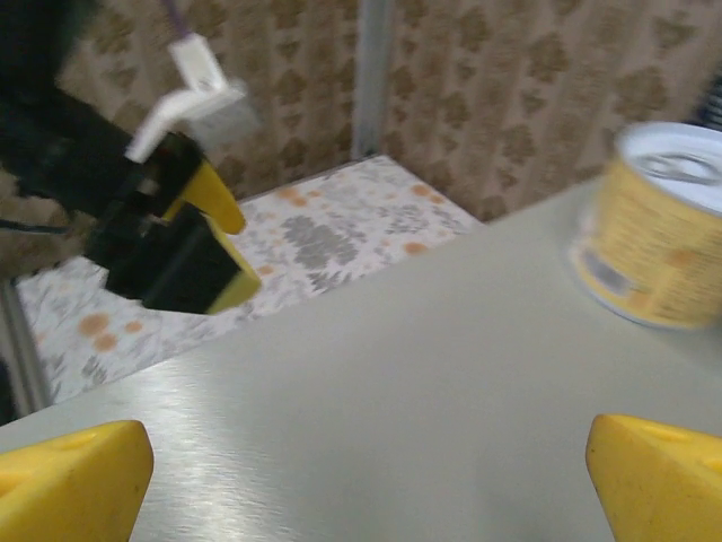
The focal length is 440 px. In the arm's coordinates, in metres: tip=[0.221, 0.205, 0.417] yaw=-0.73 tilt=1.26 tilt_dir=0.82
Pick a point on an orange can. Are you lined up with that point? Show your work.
Orange can: pixel (645, 253)
Going straight down, the gripper lands at: (356, 525)
Gap right in the image ≈ 0.117 m
Gap up in the image ≈ 0.091 m
Image right, in the arm's axes = (cos(yaw), sin(yaw)) = (cos(-0.73), sin(-0.73)) = (0.745, -0.667)
Image up, in the arm's axes = (-sin(yaw), cos(yaw)) = (0.667, 0.745)
Move = gap right × image right + gap up × image up = 0.117 × (0.745, -0.667) + 0.091 × (0.667, 0.745) = (0.148, -0.010) m
New position = tip + move = (0.221, 0.205) + (0.148, -0.010) = (0.369, 0.195) m
Distance to move = √(0.148² + (-0.010)²) = 0.148 m
Lined up (within 0.02 m)? 0.148 ≥ 0.02, so no
